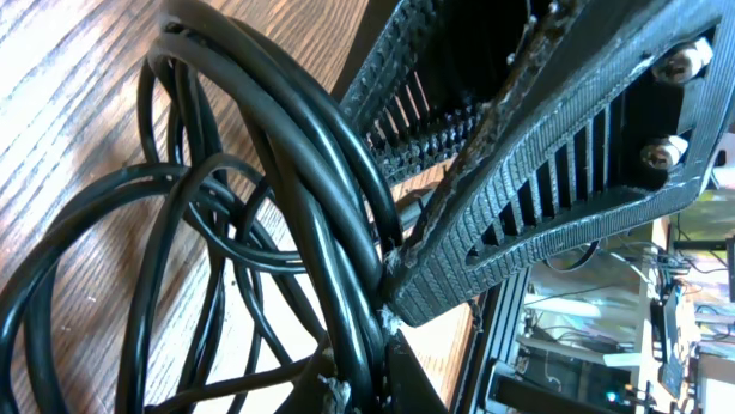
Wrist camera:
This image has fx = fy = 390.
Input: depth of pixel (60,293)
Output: 0.147 m
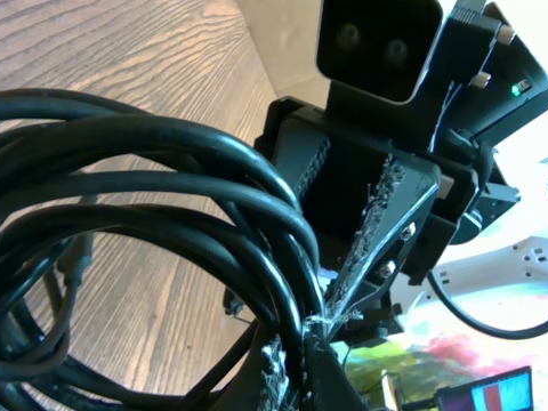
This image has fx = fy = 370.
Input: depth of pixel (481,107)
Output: 0.206 m
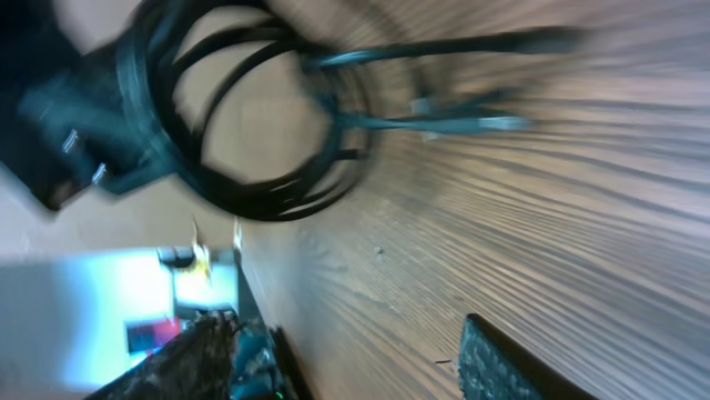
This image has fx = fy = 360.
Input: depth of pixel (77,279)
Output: 3.057 m
